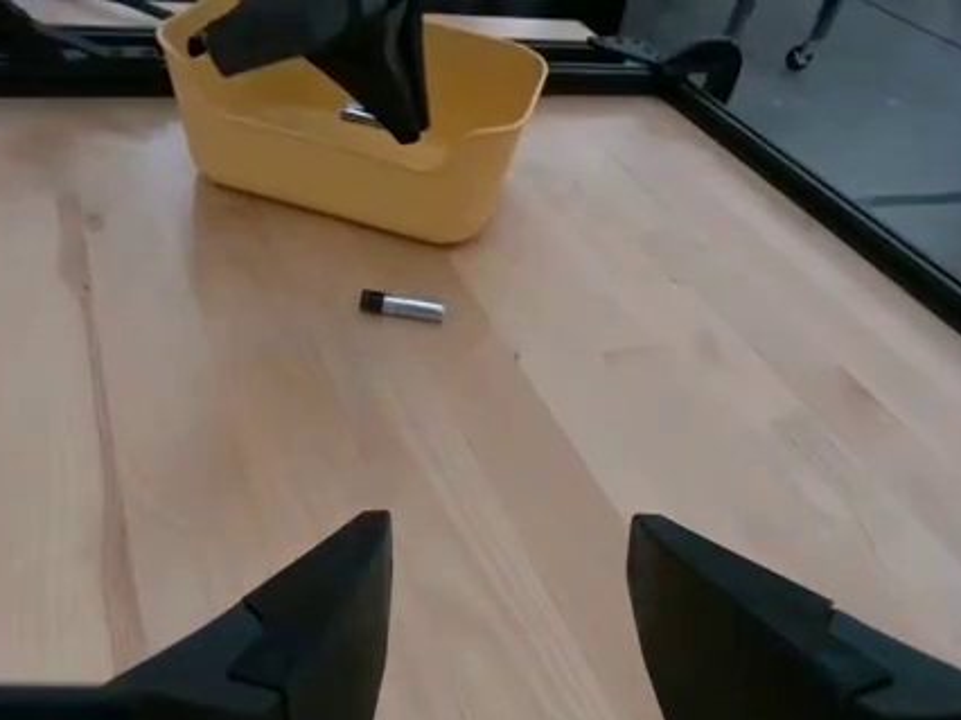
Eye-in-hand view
After a 20 cm push forward along its pointing axis, is the end effector still shy of the yellow tray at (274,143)? yes
Tell me how to nudge the arm so it's aiming right at the yellow tray. Reply in plain English. The sideways and vertical offset from the gripper's axis to the yellow tray is 10.3 cm left and 5.4 cm up.
